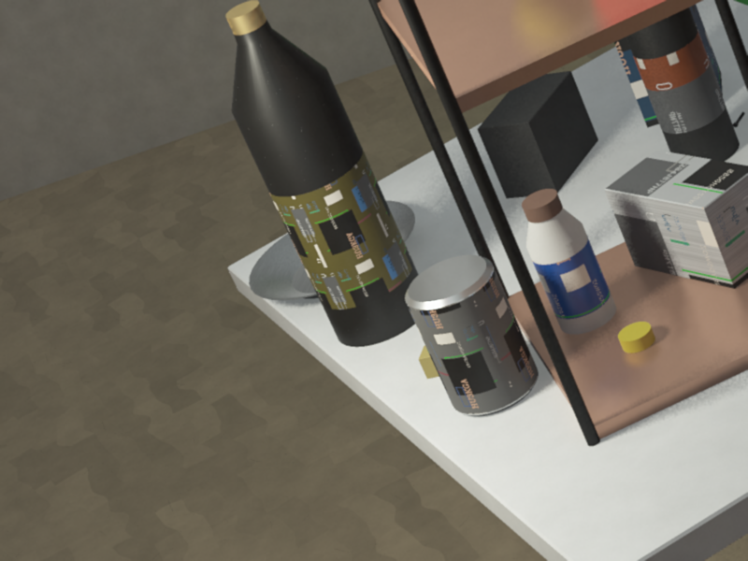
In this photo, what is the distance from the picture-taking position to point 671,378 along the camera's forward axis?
1886 mm

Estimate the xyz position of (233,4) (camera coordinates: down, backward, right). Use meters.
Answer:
(-0.555, -5.010, -0.283)

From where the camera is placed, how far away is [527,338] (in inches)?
80.47

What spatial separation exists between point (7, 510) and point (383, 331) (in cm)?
200.3

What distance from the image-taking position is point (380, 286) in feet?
6.99

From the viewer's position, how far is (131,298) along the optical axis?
4.56 m

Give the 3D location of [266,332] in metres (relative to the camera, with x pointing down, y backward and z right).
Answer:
(0.088, -4.217, -0.183)

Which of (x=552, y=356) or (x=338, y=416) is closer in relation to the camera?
(x=552, y=356)

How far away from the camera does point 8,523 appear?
3.99m

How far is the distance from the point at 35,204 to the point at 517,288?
3141mm

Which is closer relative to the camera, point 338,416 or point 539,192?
point 539,192

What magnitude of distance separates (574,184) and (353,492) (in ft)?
4.75

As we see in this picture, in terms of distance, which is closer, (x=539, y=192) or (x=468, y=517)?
(x=539, y=192)

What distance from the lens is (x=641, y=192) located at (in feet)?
6.55

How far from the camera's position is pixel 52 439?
418.3 centimetres

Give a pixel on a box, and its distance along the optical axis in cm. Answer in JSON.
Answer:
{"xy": [685, 217], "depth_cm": 195.9}

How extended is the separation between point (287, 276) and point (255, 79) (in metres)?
0.32

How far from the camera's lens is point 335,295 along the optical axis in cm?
213.7
